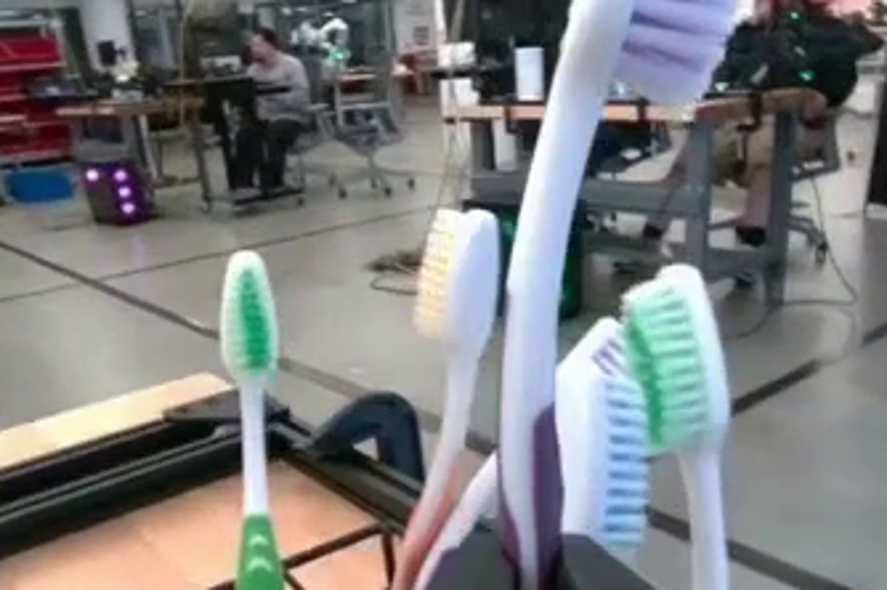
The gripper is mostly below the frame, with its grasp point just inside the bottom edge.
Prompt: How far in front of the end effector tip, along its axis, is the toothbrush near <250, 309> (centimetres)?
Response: ~8 centimetres

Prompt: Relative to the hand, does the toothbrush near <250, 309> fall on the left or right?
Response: left

